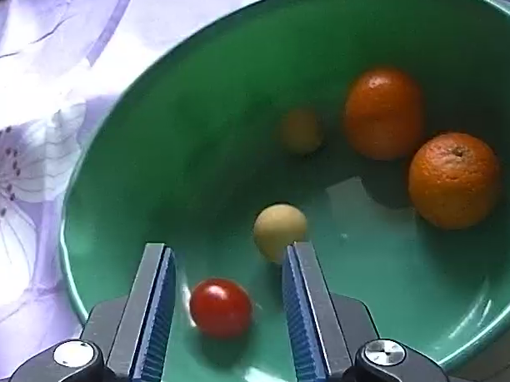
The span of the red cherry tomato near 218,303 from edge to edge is 2.7 centimeters.
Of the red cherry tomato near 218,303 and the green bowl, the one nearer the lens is the red cherry tomato.
